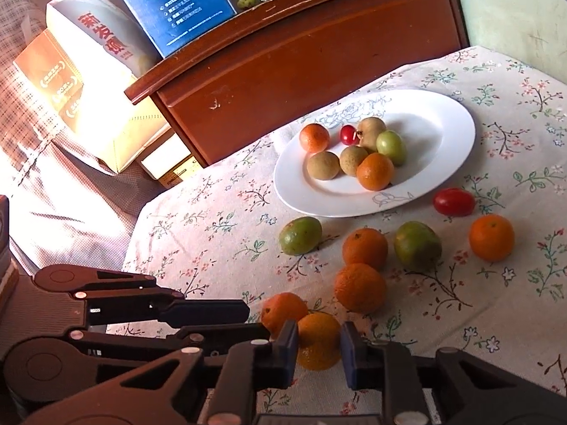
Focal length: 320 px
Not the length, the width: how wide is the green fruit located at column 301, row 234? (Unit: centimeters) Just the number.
3.5

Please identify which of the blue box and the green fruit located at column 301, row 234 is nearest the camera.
green fruit

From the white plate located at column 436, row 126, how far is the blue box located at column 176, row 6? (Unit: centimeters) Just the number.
41.0

